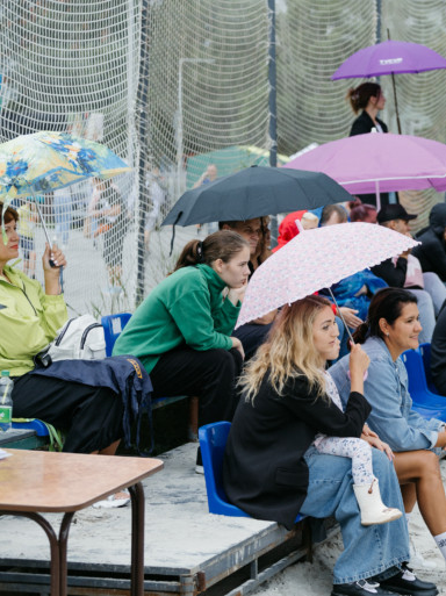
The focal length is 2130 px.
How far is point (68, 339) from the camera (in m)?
10.117
